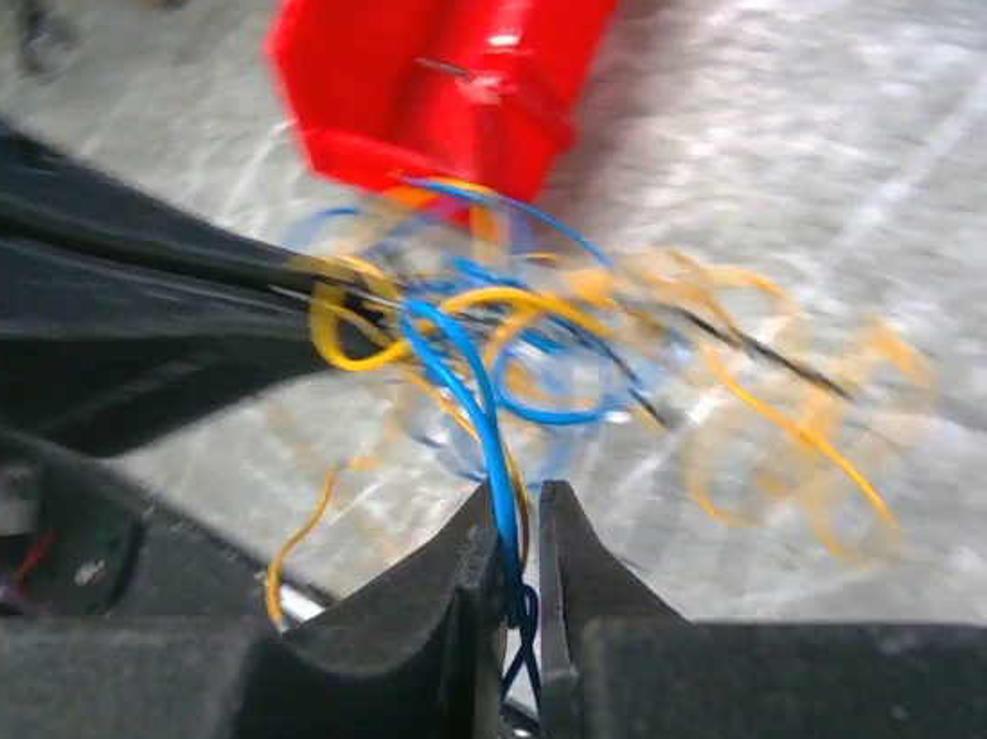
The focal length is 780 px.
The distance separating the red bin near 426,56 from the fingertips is 13 inches.
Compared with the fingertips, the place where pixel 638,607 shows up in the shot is lower.
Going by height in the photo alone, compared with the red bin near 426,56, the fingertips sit lower.
